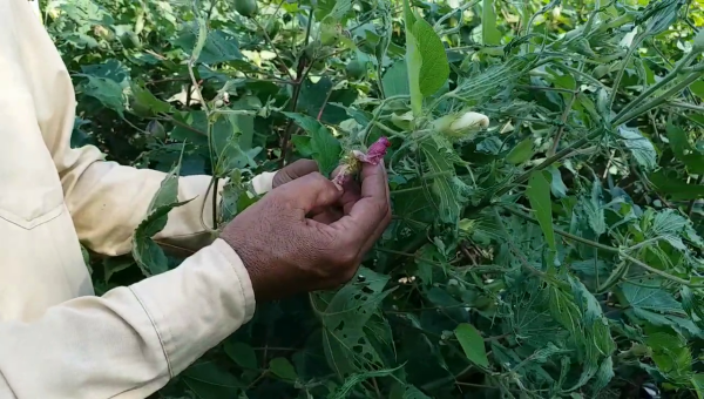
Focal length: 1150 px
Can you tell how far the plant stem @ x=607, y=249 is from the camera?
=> About 107 cm.
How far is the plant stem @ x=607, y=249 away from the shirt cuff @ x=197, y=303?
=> Straight line: 38 cm.
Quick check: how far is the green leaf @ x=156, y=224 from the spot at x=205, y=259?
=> roughly 6 cm
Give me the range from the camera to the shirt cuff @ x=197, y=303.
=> The shirt cuff @ x=197, y=303 sits about 100 cm away.
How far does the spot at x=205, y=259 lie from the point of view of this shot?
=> It's roughly 101 cm from the lens.
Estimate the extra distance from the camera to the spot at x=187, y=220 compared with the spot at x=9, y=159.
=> The spot at x=187, y=220 sits 19 cm further back.
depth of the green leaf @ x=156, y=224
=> Roughly 103 cm.
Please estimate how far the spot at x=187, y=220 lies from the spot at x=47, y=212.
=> It comes to 20 cm.
